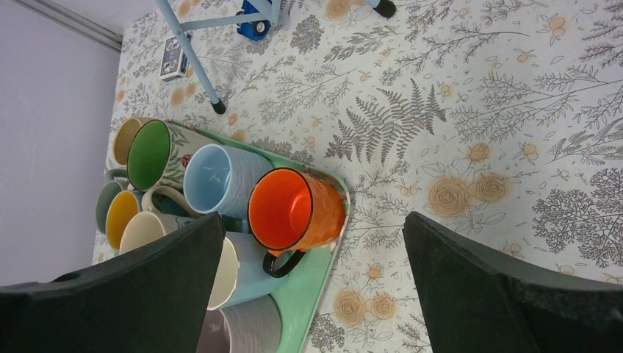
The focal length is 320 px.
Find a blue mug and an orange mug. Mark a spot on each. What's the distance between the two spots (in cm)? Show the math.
Blue mug: at (243, 283), depth ≈ 33.2 cm
Orange mug: at (294, 212), depth ≈ 41.8 cm
Gap in the image plane ≈ 8.1 cm
Depth gap = 41.8 - 33.2 = 8.6 cm
Distance = √(gap in the image plane² + depth gap²) = √(8.1² + 8.6²) = 11.8 cm
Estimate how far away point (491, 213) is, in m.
0.317
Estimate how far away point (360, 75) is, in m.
0.421
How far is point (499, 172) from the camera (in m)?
0.320
